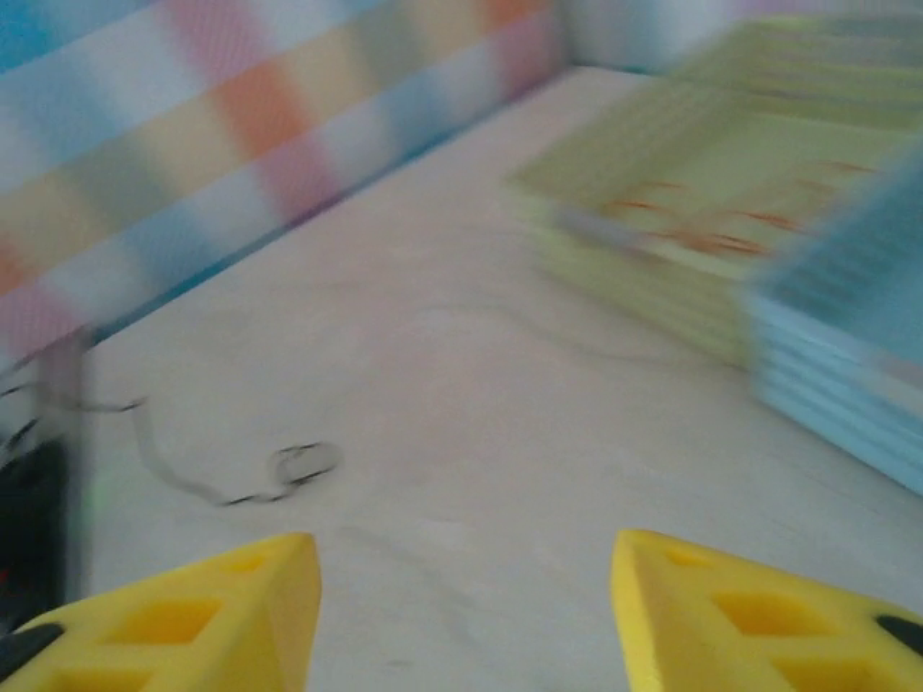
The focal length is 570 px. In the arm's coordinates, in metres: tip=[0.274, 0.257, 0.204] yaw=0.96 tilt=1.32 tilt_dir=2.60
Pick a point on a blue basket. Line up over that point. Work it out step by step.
Blue basket: at (838, 309)
Where the gripper would land: below the picture
Error right in the picture ≈ 0.175 m
Error up in the picture ≈ 0.205 m
Picture right, in the arm's axes = (cos(yaw), sin(yaw)) = (cos(0.96), sin(0.96)) = (0.574, 0.819)
Picture up, in the arm's axes = (-sin(yaw), cos(yaw)) = (-0.819, 0.574)
Move = error right × picture right + error up × picture up = 0.175 × (0.574, 0.819) + 0.205 × (-0.819, 0.574) = (-0.067, 0.261) m
Target = tip + move = (0.274, 0.257) + (-0.067, 0.261) = (0.207, 0.518) m
Distance to move = √((-0.067)² + 0.261²) = 0.269 m
Lined up before moving (within 0.02 m)? 0.269 ≥ 0.02, so no
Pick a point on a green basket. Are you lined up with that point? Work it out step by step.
Green basket: at (658, 208)
Where the gripper would land: below the picture
Error right in the picture ≈ 0.121 m
Error up in the picture ≈ 0.379 m
Picture right, in the arm's axes = (cos(yaw), sin(yaw)) = (cos(0.96), sin(0.96)) = (0.574, 0.819)
Picture up, in the arm's axes = (-sin(yaw), cos(yaw)) = (-0.819, 0.574)
Move = error right × picture right + error up × picture up = 0.121 × (0.574, 0.819) + 0.379 × (-0.819, 0.574) = (-0.241, 0.317) m
Target = tip + move = (0.274, 0.257) + (-0.241, 0.317) = (0.033, 0.574) m
Distance to move = √((-0.241)² + 0.317²) = 0.398 m
Lined up (within 0.02 m)? 0.398 ≥ 0.02, so no
